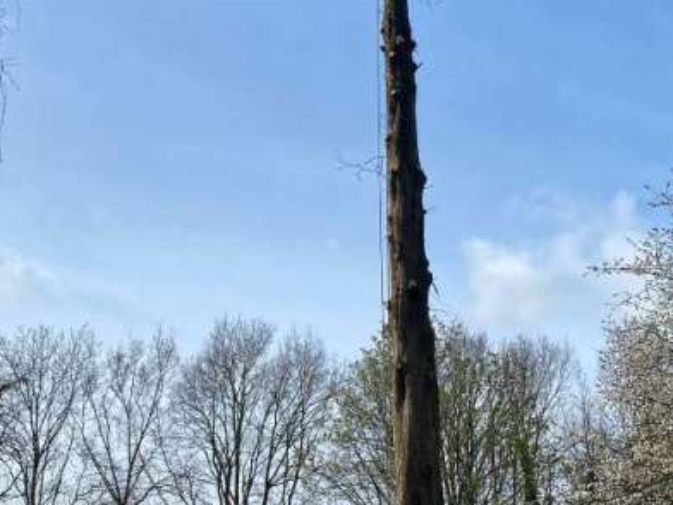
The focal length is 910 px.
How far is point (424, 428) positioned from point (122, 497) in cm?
2599

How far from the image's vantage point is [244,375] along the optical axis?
1167 inches

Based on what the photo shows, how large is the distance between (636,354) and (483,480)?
29.9ft

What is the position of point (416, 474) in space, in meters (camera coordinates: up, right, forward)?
(-1.17, 0.42, 4.83)

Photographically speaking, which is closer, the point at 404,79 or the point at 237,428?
the point at 404,79

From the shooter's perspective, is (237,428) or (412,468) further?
(237,428)

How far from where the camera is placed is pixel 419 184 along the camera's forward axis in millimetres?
5421

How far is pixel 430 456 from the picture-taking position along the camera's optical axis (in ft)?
16.0

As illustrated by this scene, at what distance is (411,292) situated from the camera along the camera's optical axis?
16.9ft

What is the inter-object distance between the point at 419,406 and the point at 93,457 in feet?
86.0

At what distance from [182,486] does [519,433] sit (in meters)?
11.5

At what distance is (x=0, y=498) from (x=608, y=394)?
20.8 metres

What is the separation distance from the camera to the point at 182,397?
2966cm

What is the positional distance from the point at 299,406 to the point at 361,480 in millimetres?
7436

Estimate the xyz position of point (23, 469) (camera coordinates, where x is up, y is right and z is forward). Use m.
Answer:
(-6.70, -9.68, 28.42)

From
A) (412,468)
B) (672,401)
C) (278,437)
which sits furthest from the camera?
(278,437)

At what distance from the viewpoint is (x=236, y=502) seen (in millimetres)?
28590

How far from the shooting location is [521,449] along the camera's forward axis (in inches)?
883

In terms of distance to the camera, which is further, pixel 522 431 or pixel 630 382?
pixel 522 431

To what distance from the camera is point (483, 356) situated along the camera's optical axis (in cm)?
2246

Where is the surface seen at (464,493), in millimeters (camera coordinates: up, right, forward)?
(-5483, 2915, 20806)

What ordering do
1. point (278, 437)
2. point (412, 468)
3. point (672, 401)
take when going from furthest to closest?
1. point (278, 437)
2. point (672, 401)
3. point (412, 468)

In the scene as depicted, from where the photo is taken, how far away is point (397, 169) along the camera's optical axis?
17.8ft
